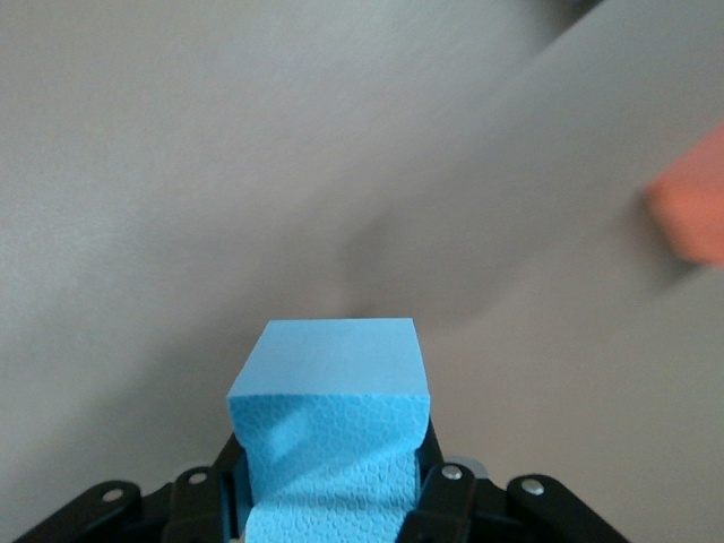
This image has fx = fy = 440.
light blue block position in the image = (330, 425)
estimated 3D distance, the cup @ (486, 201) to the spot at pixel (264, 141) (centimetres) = not in view
